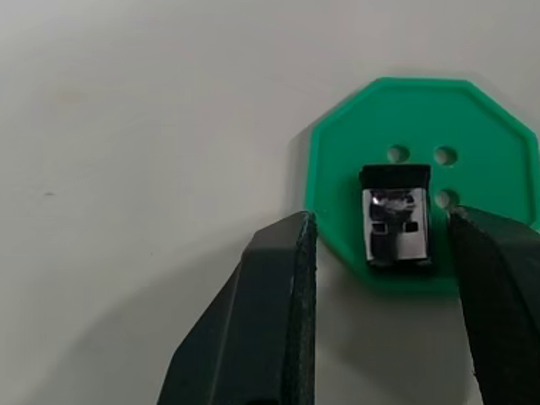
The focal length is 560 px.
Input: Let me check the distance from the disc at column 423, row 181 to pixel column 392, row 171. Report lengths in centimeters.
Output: Approximately 0.6cm.
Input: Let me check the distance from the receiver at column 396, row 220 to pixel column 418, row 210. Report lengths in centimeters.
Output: My estimate is 0.4cm.
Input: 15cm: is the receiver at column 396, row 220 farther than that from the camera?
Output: No
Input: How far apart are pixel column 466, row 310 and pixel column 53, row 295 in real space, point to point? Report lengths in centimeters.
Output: approx 7.9cm
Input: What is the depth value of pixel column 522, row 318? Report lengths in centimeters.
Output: It's about 6.4cm away.
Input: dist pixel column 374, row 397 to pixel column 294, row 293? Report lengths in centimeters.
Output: That's roughly 3.4cm.
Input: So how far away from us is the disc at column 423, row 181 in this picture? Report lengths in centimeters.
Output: Approximately 10.4cm.
